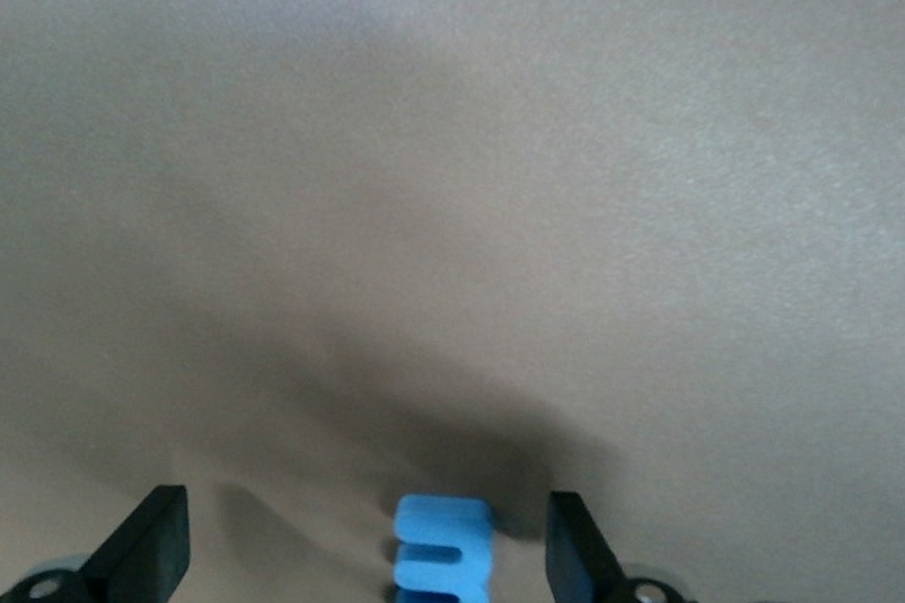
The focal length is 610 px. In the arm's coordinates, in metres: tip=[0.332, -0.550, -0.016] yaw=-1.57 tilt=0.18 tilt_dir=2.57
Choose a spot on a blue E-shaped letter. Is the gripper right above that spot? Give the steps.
Blue E-shaped letter: at (440, 569)
Spot straight below the gripper: (369, 521)
Gap right in the picture ≈ 0.020 m
Gap up in the picture ≈ 0.000 m
Picture right, in the arm's axes = (cos(yaw), sin(yaw)) = (cos(-1.57), sin(-1.57)) = (0.001, -1.000)
Picture up, in the arm's axes = (-sin(yaw), cos(yaw)) = (1.000, 0.001)
Move = gap right · picture right + gap up · picture up = 0.020 · (0.001, -1.000) + 0.000 · (1.000, 0.001) = (0.000, -0.020) m
Target = tip + move = (0.332, -0.550) + (0.000, -0.020) = (0.332, -0.570) m
Distance to move = √(0.000² + (-0.020)²) = 0.02000 m
Lined up (within 0.02 m)? 0.02000 ≥ 0.02, so no
